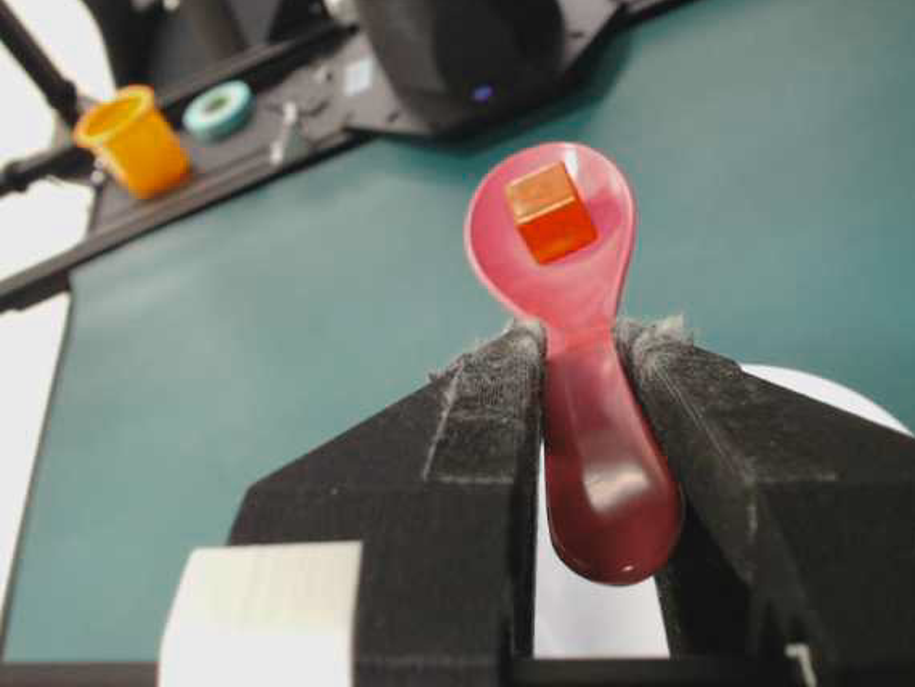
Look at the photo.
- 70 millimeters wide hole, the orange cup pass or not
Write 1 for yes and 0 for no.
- 1
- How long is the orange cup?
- 82 millimeters
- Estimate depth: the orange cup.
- 742 millimeters
